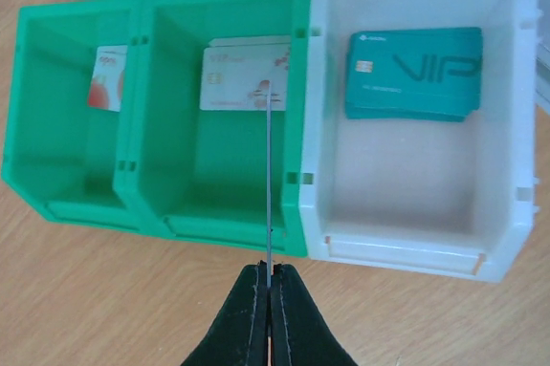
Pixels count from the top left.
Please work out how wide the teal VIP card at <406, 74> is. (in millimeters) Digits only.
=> 63
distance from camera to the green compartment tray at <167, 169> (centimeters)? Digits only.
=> 28.9
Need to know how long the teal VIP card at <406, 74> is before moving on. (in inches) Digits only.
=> 3.5
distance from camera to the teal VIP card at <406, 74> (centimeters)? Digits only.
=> 26.8
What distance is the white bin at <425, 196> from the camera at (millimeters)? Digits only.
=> 272
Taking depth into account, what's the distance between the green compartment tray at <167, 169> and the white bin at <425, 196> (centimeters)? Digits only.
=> 19.2
